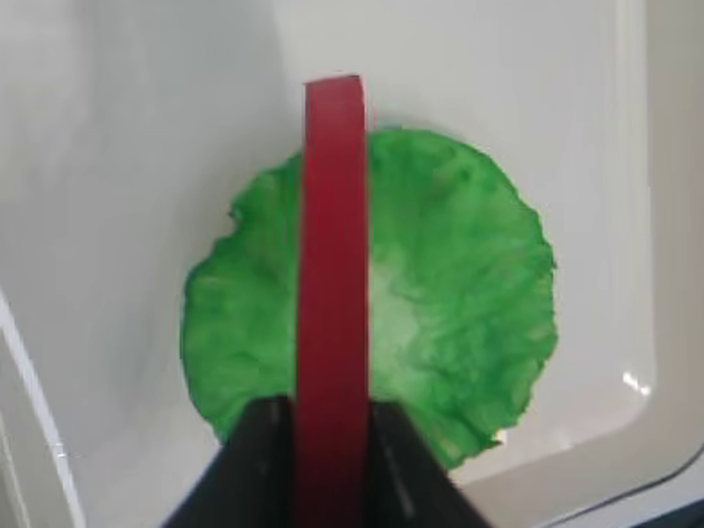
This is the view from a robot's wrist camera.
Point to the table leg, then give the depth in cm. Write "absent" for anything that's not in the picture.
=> absent
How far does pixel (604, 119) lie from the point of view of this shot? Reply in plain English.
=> That's 30.7 cm.
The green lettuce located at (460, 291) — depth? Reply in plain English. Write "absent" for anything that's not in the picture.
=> The camera is 27.4 cm from the green lettuce located at (460, 291).
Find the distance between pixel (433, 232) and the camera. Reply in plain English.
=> Roughly 26.6 cm.
